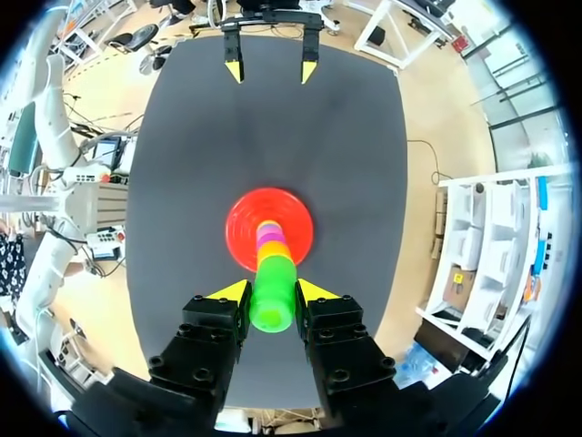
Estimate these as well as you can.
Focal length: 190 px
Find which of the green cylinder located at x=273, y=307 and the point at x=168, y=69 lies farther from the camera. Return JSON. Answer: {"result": "point at x=168, y=69"}
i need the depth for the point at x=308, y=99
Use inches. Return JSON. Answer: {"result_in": 14.9}
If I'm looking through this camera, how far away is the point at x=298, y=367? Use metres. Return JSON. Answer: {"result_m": 0.399}
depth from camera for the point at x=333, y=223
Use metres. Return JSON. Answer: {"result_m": 0.390}
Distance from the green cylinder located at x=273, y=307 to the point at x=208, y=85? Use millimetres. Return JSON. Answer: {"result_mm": 477}
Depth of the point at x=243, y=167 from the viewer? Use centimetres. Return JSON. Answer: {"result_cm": 37.6}
